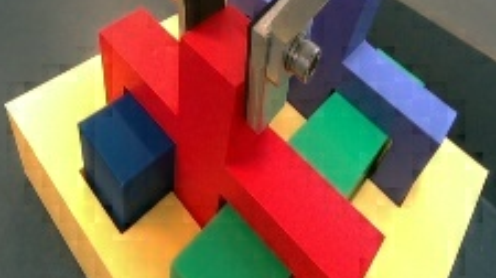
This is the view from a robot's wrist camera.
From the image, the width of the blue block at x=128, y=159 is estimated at forty-five millimetres.
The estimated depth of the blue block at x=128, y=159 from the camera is one hundred sixty-two millimetres.
